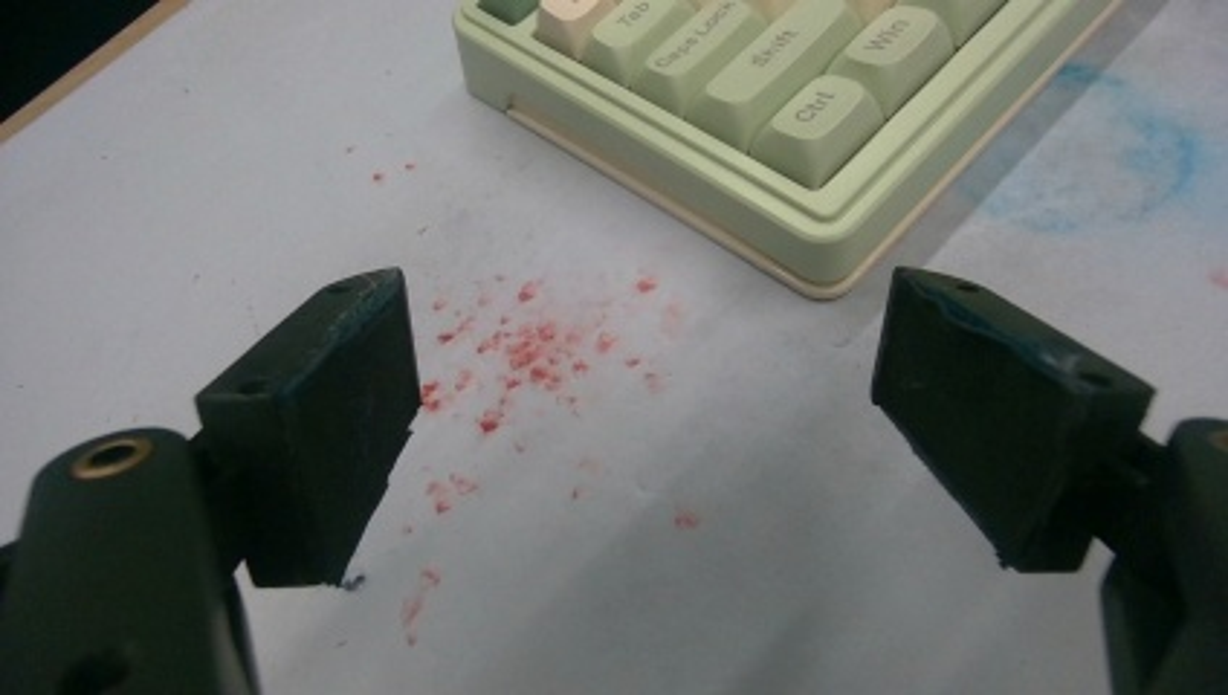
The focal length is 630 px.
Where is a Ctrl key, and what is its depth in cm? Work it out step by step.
Pixel: (829, 120)
Endpoints: (780, 169), (862, 87)
Apparent size = √((862 − 780)² + (169 − 87)²) = 116 px
Physical size ≈ 2.2 cm
Depth = focal length × physical size ÷ apparent size = 630 × 2.2 ÷ 116 = 11.9 cm
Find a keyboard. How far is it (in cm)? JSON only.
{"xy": [792, 117], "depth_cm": 12.8}
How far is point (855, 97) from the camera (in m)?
0.125
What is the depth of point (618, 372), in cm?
14.5
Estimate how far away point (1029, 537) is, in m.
0.075
